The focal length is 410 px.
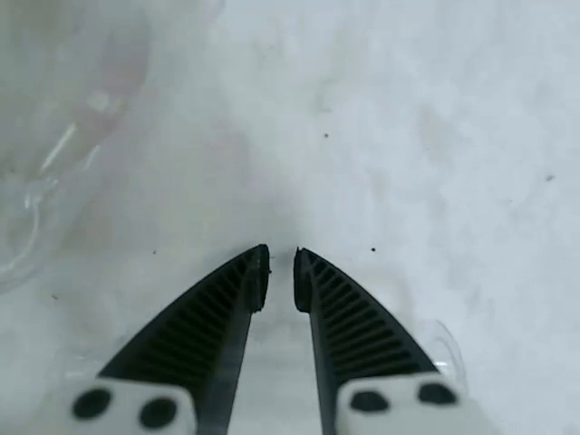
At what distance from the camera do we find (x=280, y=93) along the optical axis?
136mm

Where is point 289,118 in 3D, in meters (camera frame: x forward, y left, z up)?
(0.138, 0.003, 0.034)

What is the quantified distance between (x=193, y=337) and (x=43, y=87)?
0.10 metres

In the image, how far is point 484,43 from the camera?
5.25 inches

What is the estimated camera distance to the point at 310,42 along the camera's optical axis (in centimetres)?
13.2

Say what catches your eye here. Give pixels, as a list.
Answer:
- clear bottle [63, 136]

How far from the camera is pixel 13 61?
0.418 feet

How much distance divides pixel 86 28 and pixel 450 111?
0.391ft

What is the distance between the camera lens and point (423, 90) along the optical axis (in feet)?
0.45

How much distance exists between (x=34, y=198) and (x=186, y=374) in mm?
94

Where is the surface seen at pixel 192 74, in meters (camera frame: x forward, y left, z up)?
(0.133, 0.034, 0.046)

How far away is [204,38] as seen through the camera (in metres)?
0.13

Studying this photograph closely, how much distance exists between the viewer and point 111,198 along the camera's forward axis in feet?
0.47

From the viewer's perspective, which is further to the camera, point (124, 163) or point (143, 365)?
point (124, 163)

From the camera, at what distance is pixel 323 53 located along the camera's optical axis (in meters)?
0.13

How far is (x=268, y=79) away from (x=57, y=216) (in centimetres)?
8.8

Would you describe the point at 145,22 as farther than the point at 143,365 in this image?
Yes
